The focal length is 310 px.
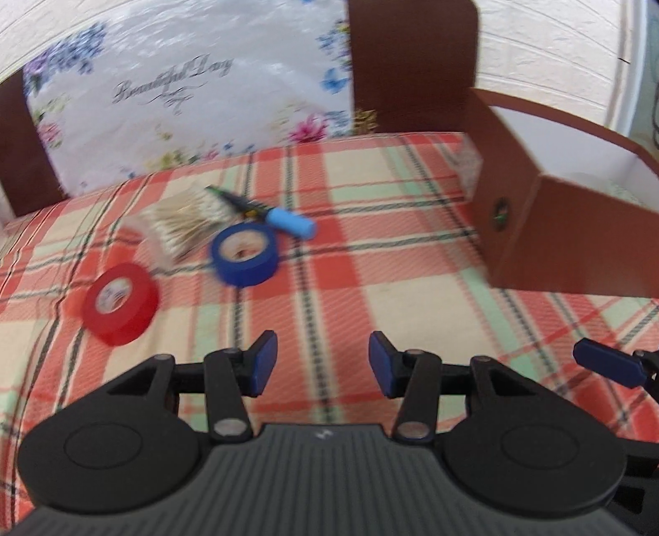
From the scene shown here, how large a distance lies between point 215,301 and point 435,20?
0.453 metres

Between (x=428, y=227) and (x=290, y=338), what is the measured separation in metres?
0.160

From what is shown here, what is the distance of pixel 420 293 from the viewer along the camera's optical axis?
0.218 meters

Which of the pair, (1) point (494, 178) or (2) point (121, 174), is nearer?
(1) point (494, 178)

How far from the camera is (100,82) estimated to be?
27.9 cm

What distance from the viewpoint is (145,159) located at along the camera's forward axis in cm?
38.0

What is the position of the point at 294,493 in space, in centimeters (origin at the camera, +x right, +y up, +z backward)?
(-0.6, -3.9, -4.3)

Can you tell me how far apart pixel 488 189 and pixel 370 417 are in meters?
0.199

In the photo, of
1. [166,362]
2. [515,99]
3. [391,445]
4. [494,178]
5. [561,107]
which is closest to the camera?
[391,445]

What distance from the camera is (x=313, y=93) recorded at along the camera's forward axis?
37.2 cm

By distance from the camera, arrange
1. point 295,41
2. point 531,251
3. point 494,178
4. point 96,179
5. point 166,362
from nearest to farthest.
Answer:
point 166,362 < point 531,251 < point 494,178 < point 295,41 < point 96,179

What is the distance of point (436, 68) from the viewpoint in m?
0.369

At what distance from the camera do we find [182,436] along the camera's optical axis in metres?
0.054

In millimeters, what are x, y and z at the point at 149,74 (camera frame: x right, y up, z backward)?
(-233, 253, -298)

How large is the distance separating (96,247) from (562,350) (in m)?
0.431

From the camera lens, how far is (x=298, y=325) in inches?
7.99

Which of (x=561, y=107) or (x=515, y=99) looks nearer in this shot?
(x=515, y=99)

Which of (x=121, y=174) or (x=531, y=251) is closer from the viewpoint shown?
(x=531, y=251)

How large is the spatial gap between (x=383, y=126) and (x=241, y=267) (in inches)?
12.72

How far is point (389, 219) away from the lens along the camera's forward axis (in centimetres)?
27.9

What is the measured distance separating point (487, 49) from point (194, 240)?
523mm

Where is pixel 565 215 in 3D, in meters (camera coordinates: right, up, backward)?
(0.151, 0.033, -0.156)

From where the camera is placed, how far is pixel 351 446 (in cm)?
5.5
